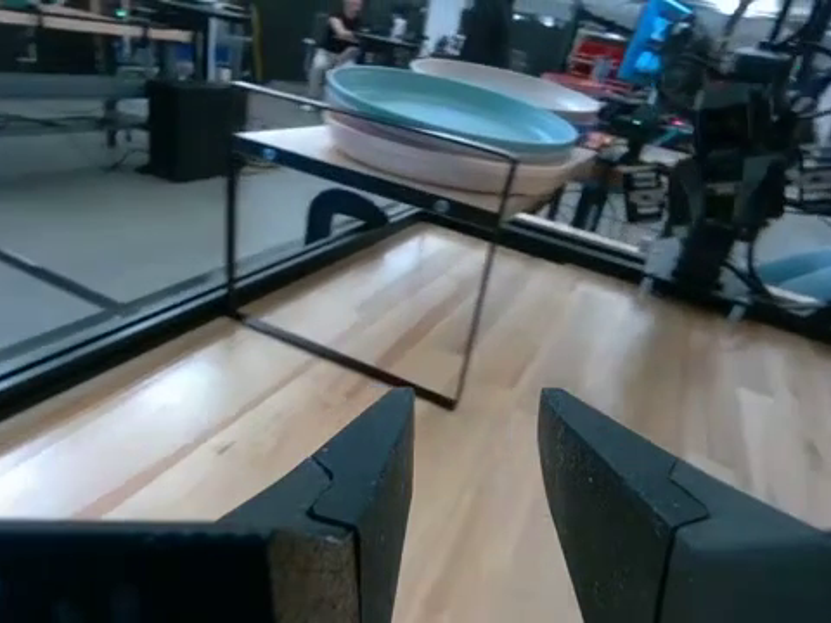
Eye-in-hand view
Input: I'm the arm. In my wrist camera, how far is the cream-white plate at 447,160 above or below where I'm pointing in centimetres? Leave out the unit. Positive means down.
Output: -2.9
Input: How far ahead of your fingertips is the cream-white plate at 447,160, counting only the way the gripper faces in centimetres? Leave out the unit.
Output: 24.9
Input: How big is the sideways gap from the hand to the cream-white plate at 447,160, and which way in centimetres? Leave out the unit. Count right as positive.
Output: -0.2
